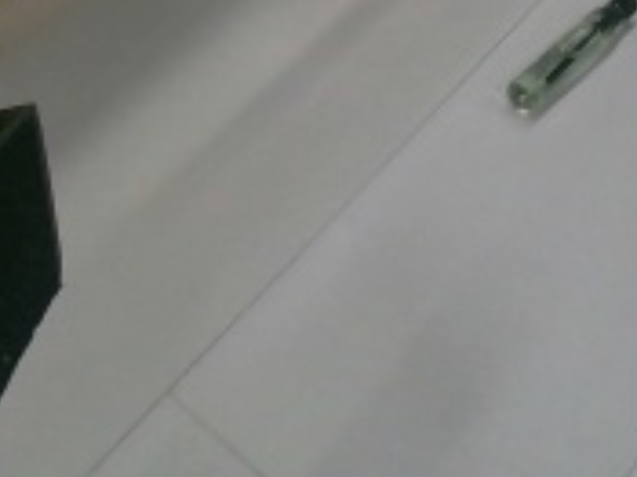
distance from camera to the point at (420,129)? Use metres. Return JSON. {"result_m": 0.222}
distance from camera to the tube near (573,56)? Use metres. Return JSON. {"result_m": 0.226}
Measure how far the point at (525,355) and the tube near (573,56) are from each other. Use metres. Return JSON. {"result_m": 0.092}
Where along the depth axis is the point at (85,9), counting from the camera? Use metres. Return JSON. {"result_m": 0.253}
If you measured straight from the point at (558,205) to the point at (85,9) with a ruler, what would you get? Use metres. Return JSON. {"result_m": 0.160}
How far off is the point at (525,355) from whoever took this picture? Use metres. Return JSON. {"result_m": 0.188}
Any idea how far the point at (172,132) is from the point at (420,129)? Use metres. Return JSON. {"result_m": 0.071}
